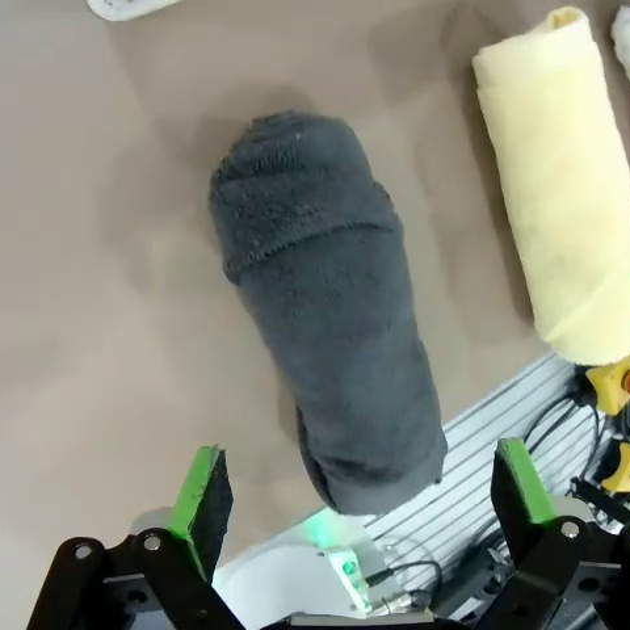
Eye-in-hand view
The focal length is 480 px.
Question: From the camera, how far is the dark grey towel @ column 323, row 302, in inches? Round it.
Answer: About 7in.

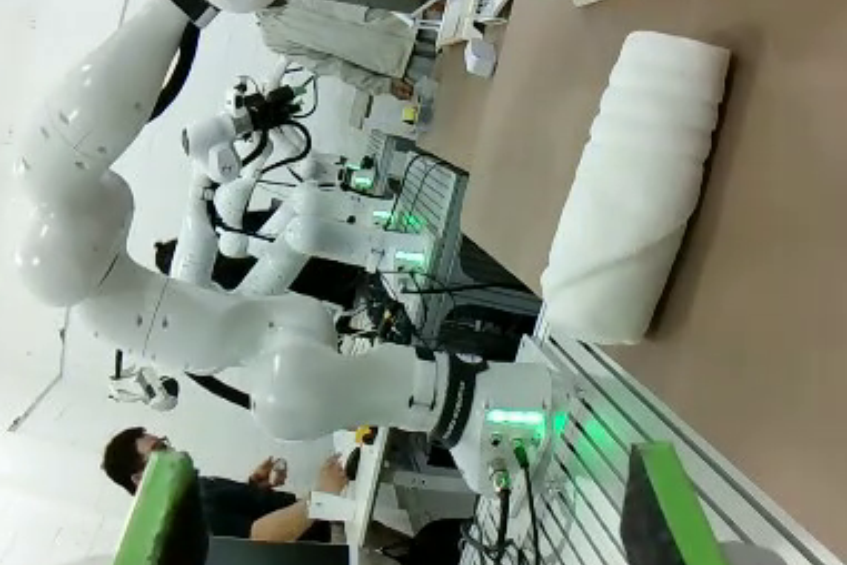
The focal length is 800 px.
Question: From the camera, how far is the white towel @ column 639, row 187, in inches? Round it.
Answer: About 20in.

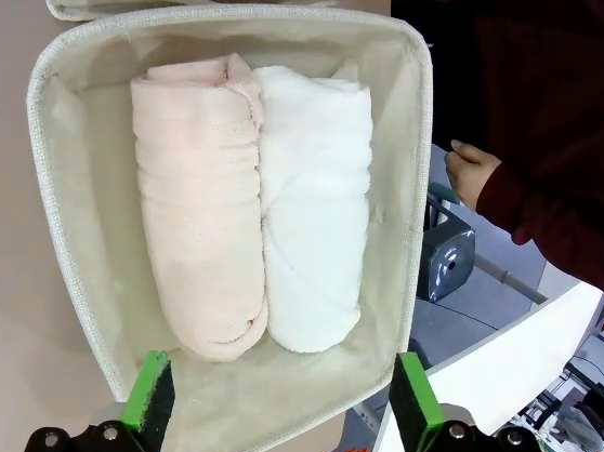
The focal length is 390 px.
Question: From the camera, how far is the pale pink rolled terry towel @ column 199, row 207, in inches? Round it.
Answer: About 9in.

